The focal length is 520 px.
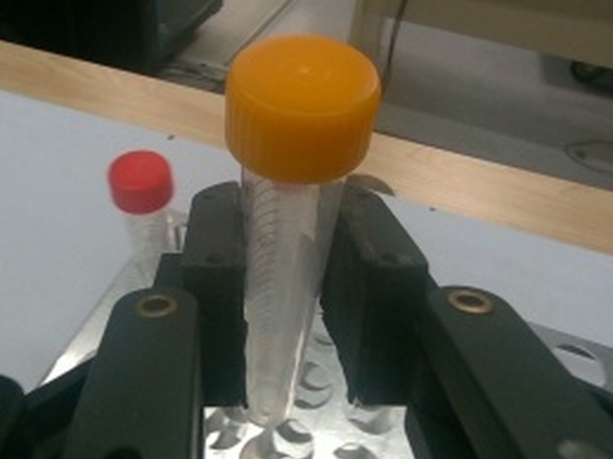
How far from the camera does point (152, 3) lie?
1478 mm

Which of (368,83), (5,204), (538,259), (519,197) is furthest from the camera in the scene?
(519,197)

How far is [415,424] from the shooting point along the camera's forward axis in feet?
0.27

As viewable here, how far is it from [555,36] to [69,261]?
141.4 cm

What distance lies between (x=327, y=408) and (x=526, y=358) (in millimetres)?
123

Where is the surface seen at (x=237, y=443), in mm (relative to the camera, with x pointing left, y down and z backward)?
(23, 70, -166)

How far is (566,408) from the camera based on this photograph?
5.7 cm

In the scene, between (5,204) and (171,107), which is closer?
(5,204)

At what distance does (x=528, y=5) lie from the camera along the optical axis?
4.372 ft

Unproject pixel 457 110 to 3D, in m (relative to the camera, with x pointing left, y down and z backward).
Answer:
(-0.501, -0.402, -1.804)

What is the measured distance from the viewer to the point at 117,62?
151.2 centimetres

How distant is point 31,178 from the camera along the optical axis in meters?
0.34

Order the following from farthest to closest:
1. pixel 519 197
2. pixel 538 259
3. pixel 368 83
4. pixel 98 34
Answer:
pixel 98 34 → pixel 519 197 → pixel 538 259 → pixel 368 83

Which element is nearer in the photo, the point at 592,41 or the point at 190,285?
the point at 190,285

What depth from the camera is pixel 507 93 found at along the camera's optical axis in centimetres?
193.1

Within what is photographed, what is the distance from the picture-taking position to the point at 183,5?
169.7 cm

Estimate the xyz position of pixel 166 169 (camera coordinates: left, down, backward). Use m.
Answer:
(0.046, -0.020, -0.166)

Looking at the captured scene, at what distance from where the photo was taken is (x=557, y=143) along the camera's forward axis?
173.4 cm

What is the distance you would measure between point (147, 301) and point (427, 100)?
1.87 m

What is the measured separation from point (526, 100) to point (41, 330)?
1947mm

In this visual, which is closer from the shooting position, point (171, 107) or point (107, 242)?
point (107, 242)

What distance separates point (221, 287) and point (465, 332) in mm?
34

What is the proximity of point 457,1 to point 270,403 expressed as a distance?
1.43 meters
